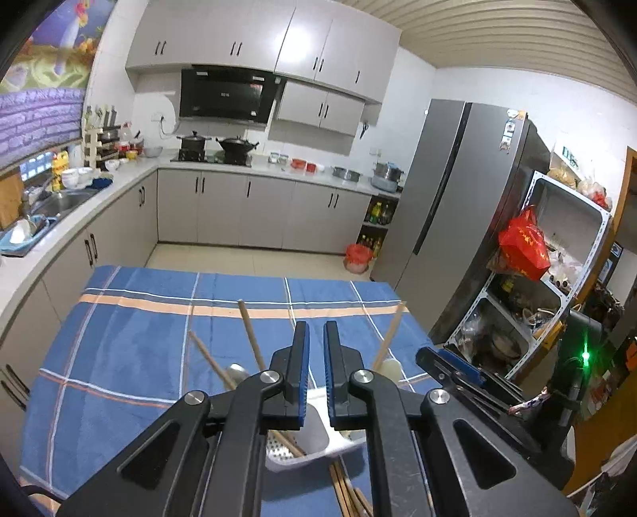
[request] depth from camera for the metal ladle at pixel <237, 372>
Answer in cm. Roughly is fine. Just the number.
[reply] 23
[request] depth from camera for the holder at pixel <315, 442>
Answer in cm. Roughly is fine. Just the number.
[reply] 24
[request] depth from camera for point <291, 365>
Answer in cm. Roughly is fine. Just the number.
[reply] 8
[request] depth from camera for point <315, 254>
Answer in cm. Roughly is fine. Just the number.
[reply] 248
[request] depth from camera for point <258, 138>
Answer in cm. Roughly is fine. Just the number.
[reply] 216
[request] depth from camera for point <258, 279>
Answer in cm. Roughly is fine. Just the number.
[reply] 58
